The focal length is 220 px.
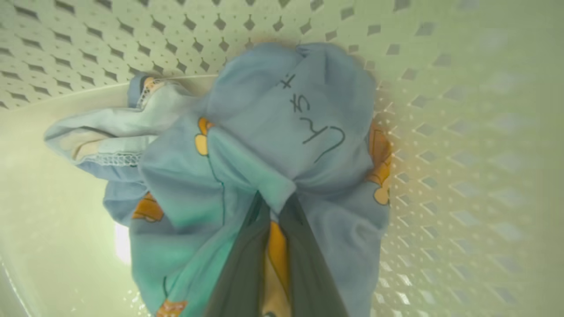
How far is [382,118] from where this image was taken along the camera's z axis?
149 millimetres

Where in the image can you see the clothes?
[282, 132]

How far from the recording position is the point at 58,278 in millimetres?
140
